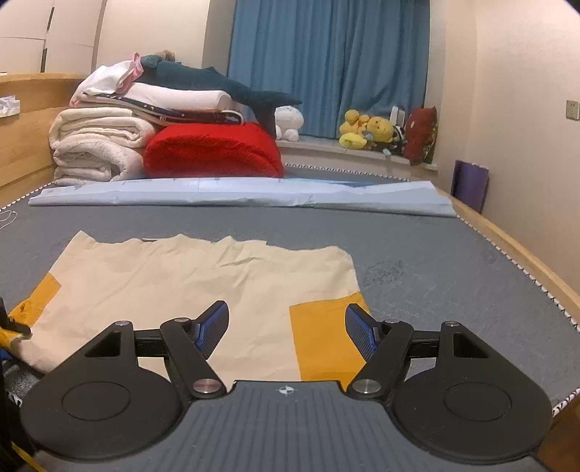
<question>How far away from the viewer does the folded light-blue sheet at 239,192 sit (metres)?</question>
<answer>~0.94 m</answer>
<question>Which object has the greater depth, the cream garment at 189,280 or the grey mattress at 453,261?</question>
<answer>The grey mattress</answer>
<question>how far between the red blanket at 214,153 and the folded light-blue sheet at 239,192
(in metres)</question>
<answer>~0.21 m</answer>
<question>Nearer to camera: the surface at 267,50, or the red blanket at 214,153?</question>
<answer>The red blanket at 214,153</answer>
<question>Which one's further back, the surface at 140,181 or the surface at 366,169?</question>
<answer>The surface at 366,169</answer>
